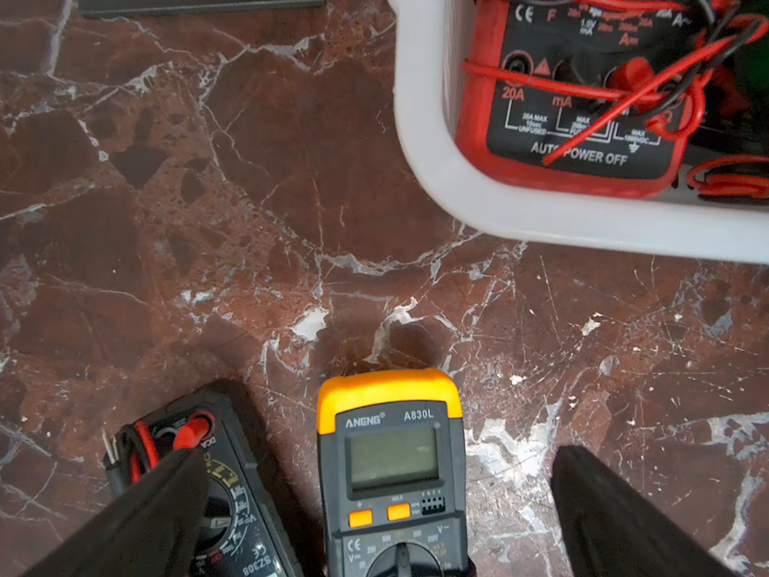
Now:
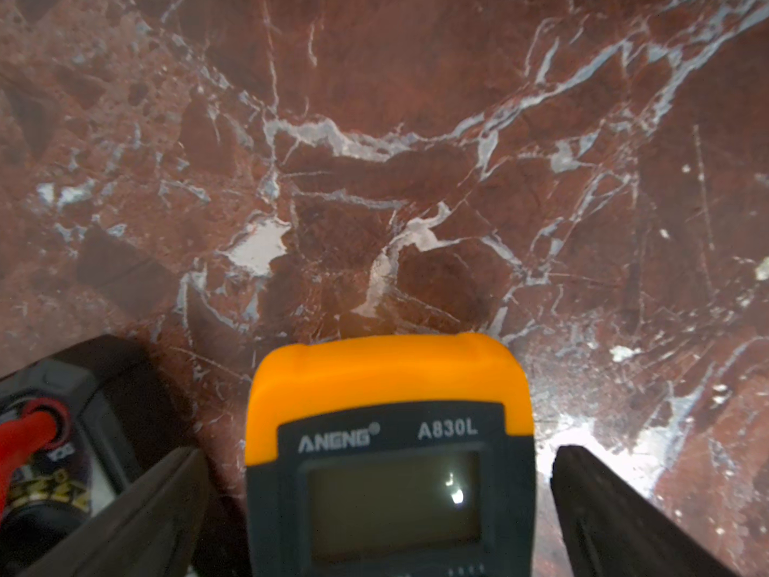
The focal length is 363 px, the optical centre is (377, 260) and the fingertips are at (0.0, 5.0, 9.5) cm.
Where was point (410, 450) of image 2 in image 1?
[400, 426]
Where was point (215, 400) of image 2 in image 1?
[280, 419]
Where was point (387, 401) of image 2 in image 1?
[388, 401]
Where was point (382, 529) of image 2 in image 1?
[387, 471]
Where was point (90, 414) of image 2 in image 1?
[227, 419]
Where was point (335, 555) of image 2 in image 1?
[363, 486]
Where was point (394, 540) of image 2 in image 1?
[393, 478]
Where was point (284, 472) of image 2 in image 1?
[339, 439]
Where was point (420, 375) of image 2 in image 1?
[403, 387]
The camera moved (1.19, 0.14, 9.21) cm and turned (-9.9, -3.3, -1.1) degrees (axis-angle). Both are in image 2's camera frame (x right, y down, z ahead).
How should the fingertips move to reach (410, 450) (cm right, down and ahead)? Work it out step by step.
Same point in image 1: (400, 426)
Lens distortion: small
Without the rotation = (400, 426) rotated by (9.9, 3.3, 1.1) degrees = (417, 356)
Shift in y = 356 − 450 = -94 px
Pixels from centre = 356 − 260 = 96 px
Depth = (focal length × move down − pixels from centre × move ahead) ÷ shift = (363 × 0.14 − 96 × 9.21) ÷ (-94) = (50.82 − 884.16) ÷ (-94) = -833.34 ÷ (-94) = 8.9 cm
Right of the camera ≈ 0.8 cm
Down from the camera ≈ 4.3 cm
Offset = (right, down, depth) − fingertips = (0.8, 4.3, 8.9) − (0.0, 5.0, 9.5) = (0.8, -0.7, -0.6) cm
If I closed now, would that point be between the fingertips? yes
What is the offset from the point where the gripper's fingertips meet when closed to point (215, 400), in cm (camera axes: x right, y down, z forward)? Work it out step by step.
Same point in image 1: (280, 419)
Lens distortion: small
Without the rotation = (280, 419) rotated by (9.9, 3.3, 1.1) degrees = (305, 346)
Shift in x = 305 − 215 = 90 px
Pixels from centre = 305 − 377 = -72 px
Depth = (focal length × move right − pixels from centre × move ahead) ÷ shift = (363 × 1.19 − (-72) × 9.21) ÷ 90 = (431.97 − (-663.12)) ÷ 90 = 1095.09 ÷ 90 = 12.2 cm
Right of the camera ≈ -5.5 cm
Down from the camera ≈ 4.4 cm
Offset = (right, down, depth) − fingertips = (-5.5, 4.4, 12.2) − (0.0, 5.0, 9.5) = (-5.5, -0.6, 2.7) cm
If I closed now, would that point be between the fingertips? no
